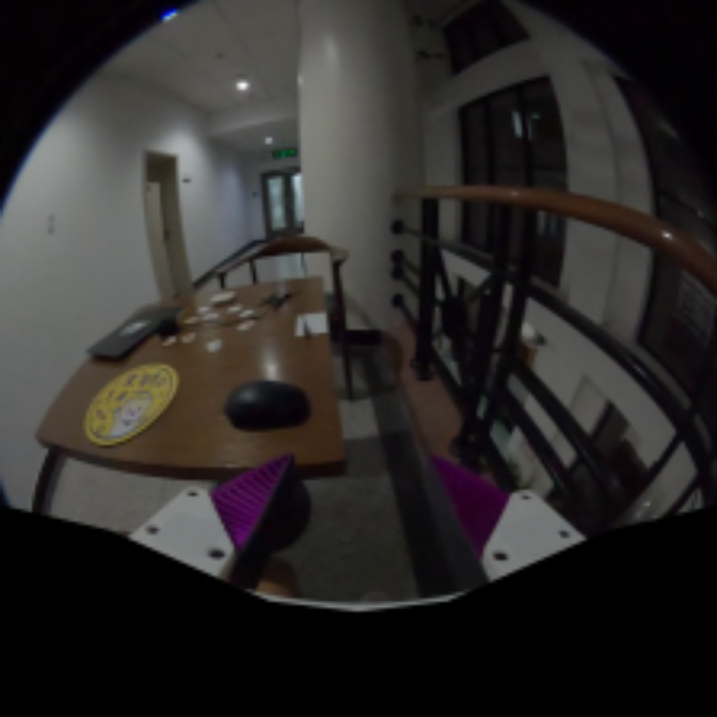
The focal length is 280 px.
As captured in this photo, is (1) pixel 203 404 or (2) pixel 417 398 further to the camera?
(2) pixel 417 398

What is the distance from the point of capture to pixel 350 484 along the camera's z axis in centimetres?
108.7

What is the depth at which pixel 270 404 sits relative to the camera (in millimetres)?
324

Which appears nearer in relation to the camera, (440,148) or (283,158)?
(440,148)

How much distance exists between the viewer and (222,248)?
458.8 cm

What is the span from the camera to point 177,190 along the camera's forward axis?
2.60m

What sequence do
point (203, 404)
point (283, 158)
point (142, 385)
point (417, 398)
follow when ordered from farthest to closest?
point (283, 158) → point (417, 398) → point (142, 385) → point (203, 404)

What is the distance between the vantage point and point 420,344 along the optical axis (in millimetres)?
1362

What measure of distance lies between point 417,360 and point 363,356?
0.57 metres

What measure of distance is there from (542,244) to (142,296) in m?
5.25

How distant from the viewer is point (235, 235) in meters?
5.21

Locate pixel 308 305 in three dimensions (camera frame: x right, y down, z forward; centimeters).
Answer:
(-12.2, -12.6, 66.6)

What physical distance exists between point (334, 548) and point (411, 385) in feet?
2.84

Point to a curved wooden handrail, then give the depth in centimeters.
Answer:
[532, 200], 36.3 centimeters

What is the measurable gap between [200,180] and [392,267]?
3867 millimetres

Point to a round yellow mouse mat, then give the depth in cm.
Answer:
(132, 401), 35.2 cm

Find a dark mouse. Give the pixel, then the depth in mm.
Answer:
(270, 404), 324 mm

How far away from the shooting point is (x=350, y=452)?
123.3cm

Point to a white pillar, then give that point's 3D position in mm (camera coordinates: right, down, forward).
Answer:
[347,145], at (-68, -1234, 1283)

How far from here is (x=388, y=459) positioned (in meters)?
1.20

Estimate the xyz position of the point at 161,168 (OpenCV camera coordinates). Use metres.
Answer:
(-2.630, -2.524, 2.272)

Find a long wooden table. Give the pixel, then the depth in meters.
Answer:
(193, 411), 0.346 meters
